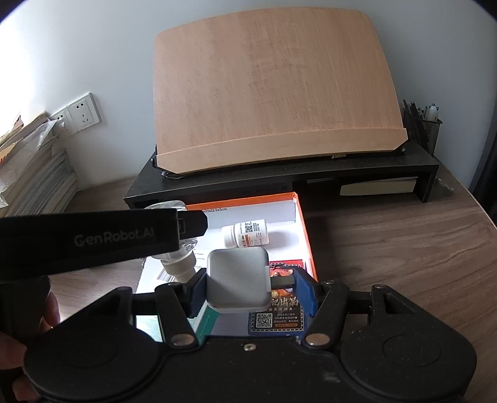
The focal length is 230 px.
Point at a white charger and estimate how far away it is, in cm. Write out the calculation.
Location: (237, 280)
Edge pixels: (236, 247), (239, 312)
Size in the image = √((239 - 236)² + (312 - 247)²) = 65 px
True size ≈ 3.8 cm
Distance = focal length · true size / size in the image = 230 · 3.8 / 65 = 13.4 cm
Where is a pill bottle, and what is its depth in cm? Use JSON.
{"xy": [245, 236], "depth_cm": 28.1}
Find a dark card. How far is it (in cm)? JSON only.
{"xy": [276, 319], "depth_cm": 20.5}
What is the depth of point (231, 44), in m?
0.284
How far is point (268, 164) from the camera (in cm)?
30.3
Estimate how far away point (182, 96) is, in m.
0.305
